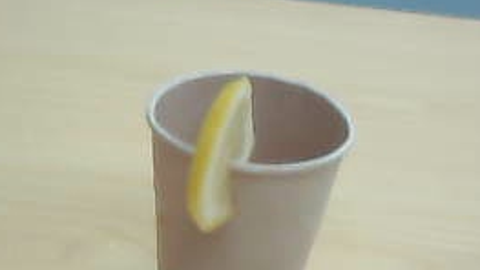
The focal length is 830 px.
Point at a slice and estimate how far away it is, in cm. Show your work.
Position in the image: (219, 155)
Opposite edges: (197, 229), (246, 76)
Span in pixels = √((246 - 197)² + (229 - 76)²) = 161 px
Actual span ≈ 4.9 cm
Distance from the camera = focal length · actual span / span in pixels = 830 · 4.9 / 161 = 25.3 cm
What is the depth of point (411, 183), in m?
0.454
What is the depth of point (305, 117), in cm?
32.0
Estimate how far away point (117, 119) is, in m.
0.477
